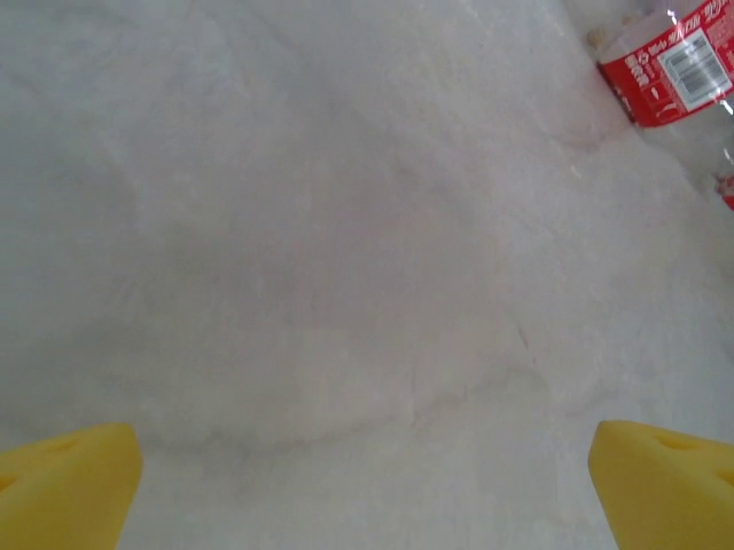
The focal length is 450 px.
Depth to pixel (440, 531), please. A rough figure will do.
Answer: ~6in.
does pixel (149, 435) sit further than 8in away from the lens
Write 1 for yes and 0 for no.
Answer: 0
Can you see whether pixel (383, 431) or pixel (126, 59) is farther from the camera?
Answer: Pixel (383, 431).
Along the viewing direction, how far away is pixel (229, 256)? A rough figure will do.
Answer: ~6in.
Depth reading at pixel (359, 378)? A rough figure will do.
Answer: ~6in.
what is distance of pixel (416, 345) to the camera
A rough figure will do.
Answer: ~7in.
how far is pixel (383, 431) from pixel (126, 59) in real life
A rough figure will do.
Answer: ~6in.
